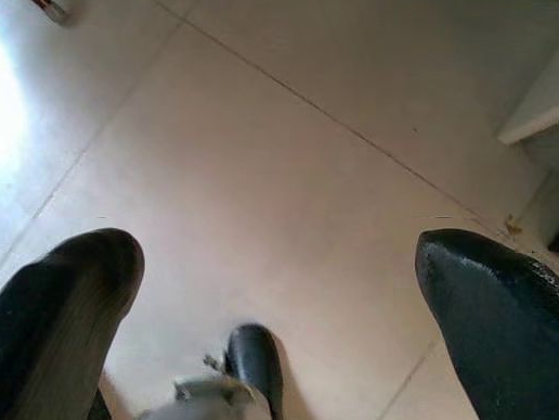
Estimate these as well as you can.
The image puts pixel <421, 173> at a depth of 63.1cm.
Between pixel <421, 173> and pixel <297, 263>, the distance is 21.8cm.
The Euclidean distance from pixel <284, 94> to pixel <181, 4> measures 21.8cm.
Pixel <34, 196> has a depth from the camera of 65.5cm.
